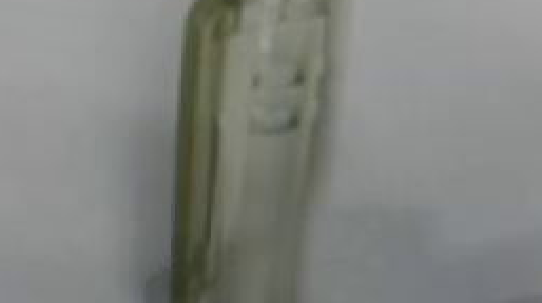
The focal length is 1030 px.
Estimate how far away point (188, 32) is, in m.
0.114
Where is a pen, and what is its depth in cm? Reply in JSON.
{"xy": [249, 299], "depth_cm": 12.0}
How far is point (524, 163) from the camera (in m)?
0.120
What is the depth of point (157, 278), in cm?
13.0
